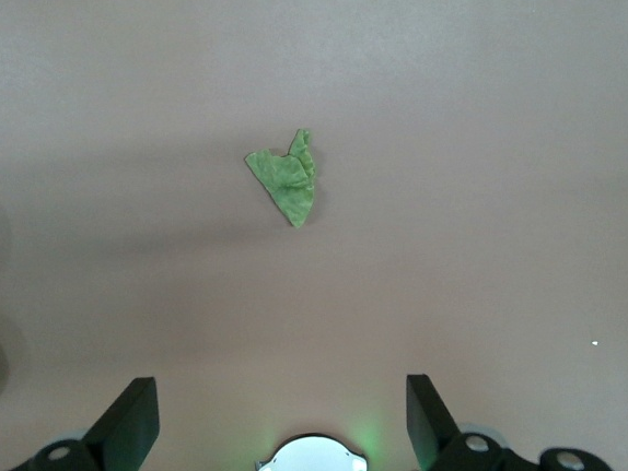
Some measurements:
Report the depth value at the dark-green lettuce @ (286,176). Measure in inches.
approximately 21.7 in

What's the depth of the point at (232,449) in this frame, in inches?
approximately 28.2 in

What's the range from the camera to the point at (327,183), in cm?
approximately 57.2 cm

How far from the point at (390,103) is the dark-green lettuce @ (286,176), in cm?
approximately 16.3 cm

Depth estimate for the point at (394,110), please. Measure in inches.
approximately 21.4 in

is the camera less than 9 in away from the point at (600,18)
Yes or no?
no

